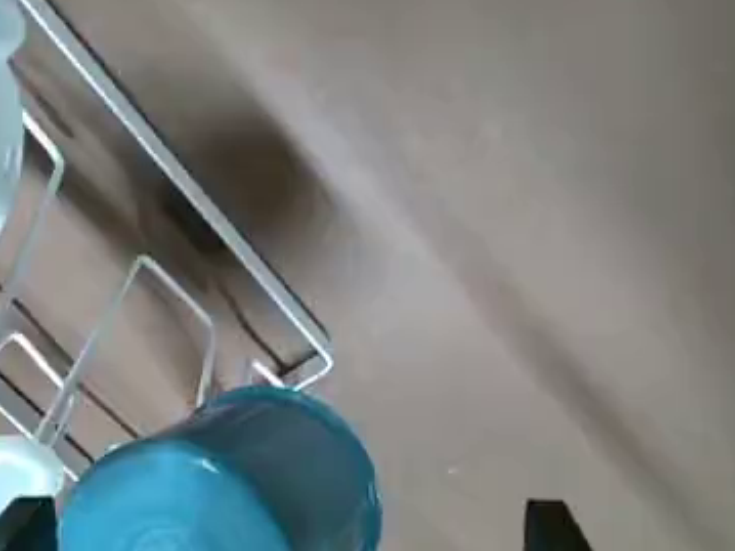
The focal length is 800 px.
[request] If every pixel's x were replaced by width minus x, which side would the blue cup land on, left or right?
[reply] right
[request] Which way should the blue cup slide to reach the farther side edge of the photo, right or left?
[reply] right
